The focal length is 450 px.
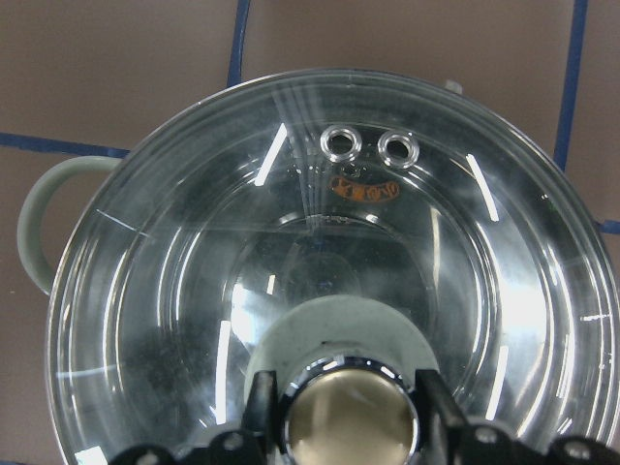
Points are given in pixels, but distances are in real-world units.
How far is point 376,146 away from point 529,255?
82mm

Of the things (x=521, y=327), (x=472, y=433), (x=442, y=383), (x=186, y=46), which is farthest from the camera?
(x=186, y=46)

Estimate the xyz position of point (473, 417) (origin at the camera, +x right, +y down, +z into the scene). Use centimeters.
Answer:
(8.0, 9.2, 22.3)

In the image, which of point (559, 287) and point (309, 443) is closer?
point (309, 443)

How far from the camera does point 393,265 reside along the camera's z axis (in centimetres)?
23.1

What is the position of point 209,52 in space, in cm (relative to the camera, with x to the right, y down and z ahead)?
(-7.3, -12.8, 32.1)

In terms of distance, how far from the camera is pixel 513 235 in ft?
0.65

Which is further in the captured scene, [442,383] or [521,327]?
[521,327]

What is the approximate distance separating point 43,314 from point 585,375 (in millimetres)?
340

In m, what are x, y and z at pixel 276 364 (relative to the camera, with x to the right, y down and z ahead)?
(-0.012, 0.045, 0.152)

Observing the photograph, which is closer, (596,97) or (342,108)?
(342,108)

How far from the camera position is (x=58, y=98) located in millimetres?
320

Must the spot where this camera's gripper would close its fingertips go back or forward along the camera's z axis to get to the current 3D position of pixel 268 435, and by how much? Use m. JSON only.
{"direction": "back", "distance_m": 0.032}

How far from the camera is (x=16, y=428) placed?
32.9cm

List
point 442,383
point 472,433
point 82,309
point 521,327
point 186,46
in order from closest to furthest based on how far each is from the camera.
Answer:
point 472,433, point 442,383, point 82,309, point 521,327, point 186,46

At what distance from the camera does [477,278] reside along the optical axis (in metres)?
0.22

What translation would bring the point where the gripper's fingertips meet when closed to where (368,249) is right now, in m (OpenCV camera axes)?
(0.017, -0.049, 0.068)

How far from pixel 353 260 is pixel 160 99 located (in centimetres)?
19.1

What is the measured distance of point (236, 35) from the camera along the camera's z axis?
12.62 inches

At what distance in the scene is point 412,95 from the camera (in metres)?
0.18

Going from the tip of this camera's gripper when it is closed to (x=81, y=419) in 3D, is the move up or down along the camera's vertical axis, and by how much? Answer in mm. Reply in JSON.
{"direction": "down", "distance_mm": 19}

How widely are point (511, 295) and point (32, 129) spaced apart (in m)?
0.33

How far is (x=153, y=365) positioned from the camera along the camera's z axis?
8.25 inches

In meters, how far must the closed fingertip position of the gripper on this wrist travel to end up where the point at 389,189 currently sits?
0.10

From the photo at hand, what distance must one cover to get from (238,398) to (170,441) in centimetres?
3.7

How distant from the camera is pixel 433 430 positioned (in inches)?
5.19

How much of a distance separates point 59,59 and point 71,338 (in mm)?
229
